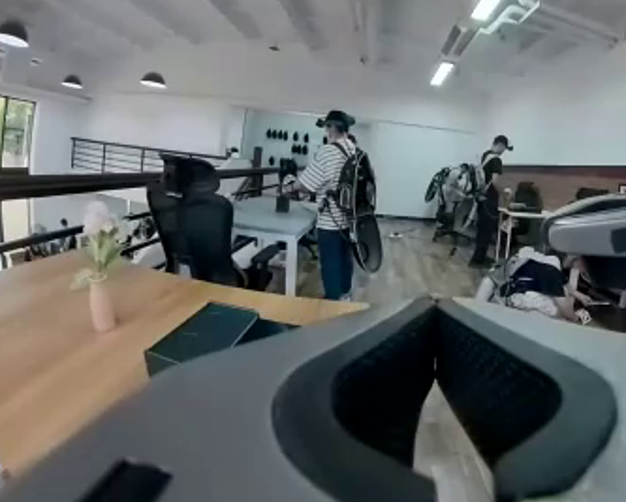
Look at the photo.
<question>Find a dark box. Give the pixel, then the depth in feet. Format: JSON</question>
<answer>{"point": [209, 333], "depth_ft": 2.2}</answer>
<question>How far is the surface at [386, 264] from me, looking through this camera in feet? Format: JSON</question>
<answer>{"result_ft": 11.2}</answer>
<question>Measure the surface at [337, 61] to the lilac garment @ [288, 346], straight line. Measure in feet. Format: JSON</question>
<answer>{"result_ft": null}</answer>
